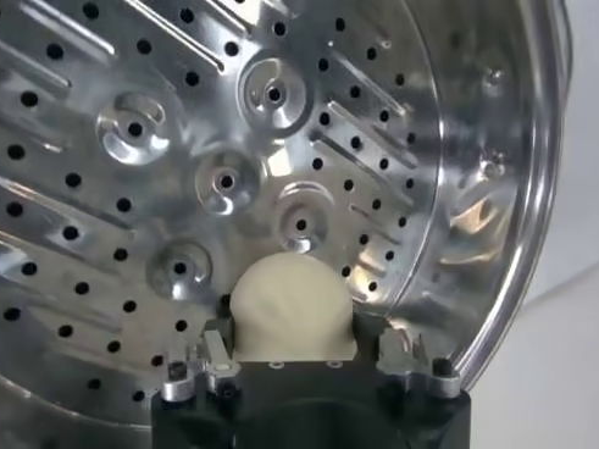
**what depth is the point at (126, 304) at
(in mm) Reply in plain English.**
The camera is separated from the point at (126, 304) by 227 mm.

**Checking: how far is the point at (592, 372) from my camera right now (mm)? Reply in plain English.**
The distance between the lens and the point at (592, 372) is 460 mm.

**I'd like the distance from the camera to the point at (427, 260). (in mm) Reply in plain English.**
The range from the camera to the point at (427, 260) is 273 mm.

